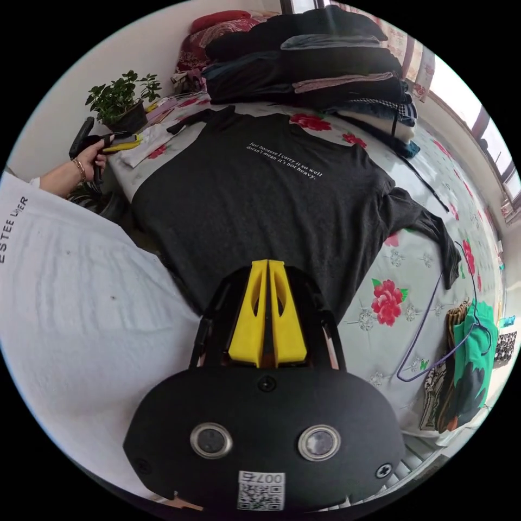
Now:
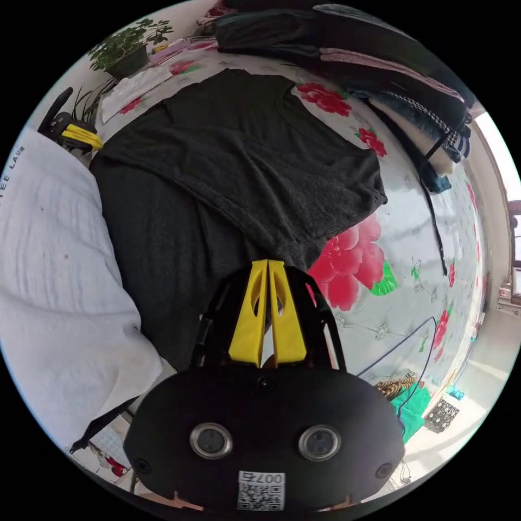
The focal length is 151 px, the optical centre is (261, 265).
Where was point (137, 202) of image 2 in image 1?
[211, 209]
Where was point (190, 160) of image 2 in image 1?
[249, 175]
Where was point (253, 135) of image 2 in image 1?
[285, 154]
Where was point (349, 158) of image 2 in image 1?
[348, 154]
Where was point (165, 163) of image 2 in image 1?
[227, 180]
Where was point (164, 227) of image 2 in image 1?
[246, 220]
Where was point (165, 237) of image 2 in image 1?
[250, 227]
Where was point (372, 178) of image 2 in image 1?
[367, 161]
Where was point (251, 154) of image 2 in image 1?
[291, 165]
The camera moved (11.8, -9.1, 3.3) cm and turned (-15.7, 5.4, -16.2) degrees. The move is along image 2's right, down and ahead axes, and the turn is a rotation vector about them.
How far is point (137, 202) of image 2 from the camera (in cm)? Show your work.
In image 1: (211, 209)
Lens distortion: too large to triangulate
Estimated depth ≈ 17.4 cm
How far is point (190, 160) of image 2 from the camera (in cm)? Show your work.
In image 1: (249, 175)
Lens distortion: too large to triangulate
Estimated depth ≈ 17.8 cm
